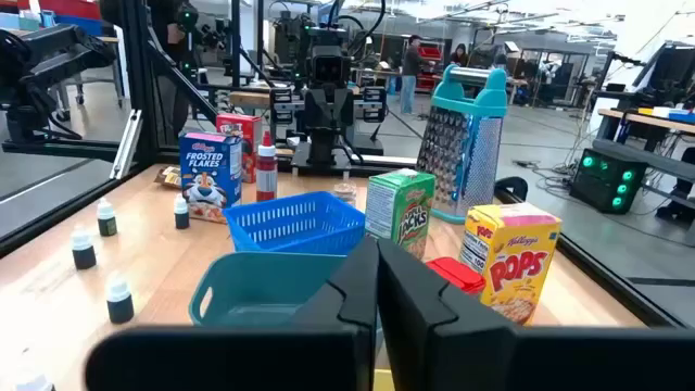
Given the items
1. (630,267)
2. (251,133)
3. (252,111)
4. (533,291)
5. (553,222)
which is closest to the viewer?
(553,222)

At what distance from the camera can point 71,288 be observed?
0.355 metres

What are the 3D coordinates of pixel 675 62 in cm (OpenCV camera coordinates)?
(287.8, -114.5, 305.6)

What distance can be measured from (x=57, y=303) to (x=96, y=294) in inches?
1.20

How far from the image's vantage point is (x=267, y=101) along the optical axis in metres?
1.941

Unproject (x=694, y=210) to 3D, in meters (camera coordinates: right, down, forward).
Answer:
(2.975, 0.138, 2.990)

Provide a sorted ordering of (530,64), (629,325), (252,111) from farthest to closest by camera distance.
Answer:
1. (530,64)
2. (252,111)
3. (629,325)

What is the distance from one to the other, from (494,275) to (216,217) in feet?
1.235

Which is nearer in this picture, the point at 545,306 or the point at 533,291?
the point at 533,291

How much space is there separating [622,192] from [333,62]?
3505mm

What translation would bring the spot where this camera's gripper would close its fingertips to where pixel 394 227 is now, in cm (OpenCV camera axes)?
(4.1, 1.7, 26.6)

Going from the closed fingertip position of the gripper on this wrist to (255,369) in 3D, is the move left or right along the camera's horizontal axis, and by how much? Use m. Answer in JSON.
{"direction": "left", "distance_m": 0.019}

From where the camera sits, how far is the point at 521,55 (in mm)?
3972

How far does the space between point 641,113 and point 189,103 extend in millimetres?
3585

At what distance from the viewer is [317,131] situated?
29.09 inches

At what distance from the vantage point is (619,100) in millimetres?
3267

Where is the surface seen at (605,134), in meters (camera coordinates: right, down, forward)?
(2.551, -0.588, 3.437)

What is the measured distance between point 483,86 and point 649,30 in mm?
4184

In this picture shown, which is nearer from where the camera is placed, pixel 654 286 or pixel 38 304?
pixel 38 304

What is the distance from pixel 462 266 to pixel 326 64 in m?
0.382

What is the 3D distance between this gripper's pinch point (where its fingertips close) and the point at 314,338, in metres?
0.076

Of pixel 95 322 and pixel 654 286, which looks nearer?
pixel 95 322

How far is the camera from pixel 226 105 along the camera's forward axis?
79.14 inches

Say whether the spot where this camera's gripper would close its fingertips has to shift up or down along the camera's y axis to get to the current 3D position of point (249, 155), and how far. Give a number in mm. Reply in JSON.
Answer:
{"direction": "up", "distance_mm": 90}

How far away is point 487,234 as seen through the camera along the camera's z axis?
1.004ft

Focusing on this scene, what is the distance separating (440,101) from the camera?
1.939 feet

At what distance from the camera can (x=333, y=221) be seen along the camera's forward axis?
491 mm
